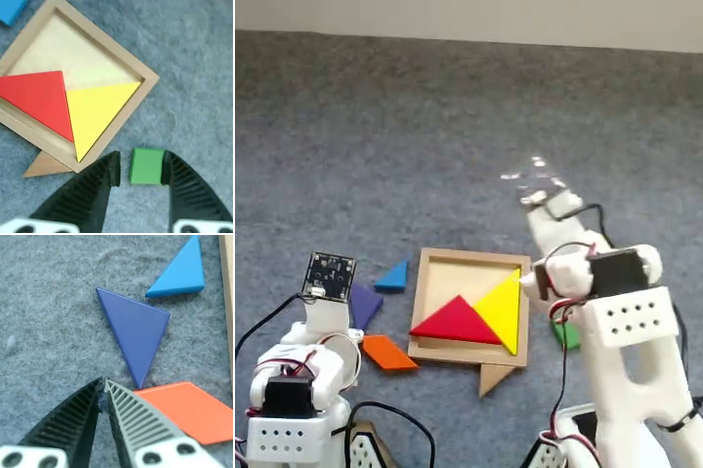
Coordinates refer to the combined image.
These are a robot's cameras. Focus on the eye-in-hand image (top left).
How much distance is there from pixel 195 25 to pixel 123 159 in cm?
14.9

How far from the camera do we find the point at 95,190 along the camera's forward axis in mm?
96

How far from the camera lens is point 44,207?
84mm

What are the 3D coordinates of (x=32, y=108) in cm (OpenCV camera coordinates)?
(-7.4, -0.7, 20.3)

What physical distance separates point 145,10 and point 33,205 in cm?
21.6

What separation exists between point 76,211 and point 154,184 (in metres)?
0.152

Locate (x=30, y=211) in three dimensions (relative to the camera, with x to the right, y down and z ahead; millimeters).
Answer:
(-85, 94, 226)

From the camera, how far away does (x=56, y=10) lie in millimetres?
197

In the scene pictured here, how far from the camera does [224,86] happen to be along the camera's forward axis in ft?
0.695

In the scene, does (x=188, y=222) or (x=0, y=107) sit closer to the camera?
(x=188, y=222)

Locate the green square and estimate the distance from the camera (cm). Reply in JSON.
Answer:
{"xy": [147, 167], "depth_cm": 21.2}

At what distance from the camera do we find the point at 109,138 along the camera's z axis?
20.9 cm

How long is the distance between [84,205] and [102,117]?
123mm

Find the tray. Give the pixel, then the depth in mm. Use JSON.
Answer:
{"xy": [150, 77], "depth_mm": 203}

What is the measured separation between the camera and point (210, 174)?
22.2 centimetres

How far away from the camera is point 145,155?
0.210 metres

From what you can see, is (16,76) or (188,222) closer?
(188,222)

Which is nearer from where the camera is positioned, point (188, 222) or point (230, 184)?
point (188, 222)

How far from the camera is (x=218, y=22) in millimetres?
205
